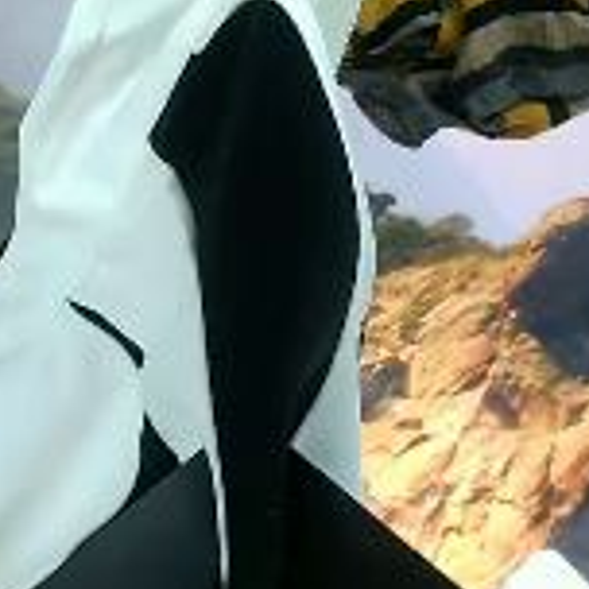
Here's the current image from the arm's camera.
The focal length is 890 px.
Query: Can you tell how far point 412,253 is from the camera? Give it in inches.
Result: Looks like 22.9 in.
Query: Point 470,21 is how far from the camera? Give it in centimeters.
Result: 61.8 cm from the camera.
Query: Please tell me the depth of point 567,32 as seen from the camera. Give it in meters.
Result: Depth: 0.616 m.
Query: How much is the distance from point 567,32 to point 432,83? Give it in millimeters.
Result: I'd say 92 mm.
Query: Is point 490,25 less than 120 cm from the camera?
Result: yes
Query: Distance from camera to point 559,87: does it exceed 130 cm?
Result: no
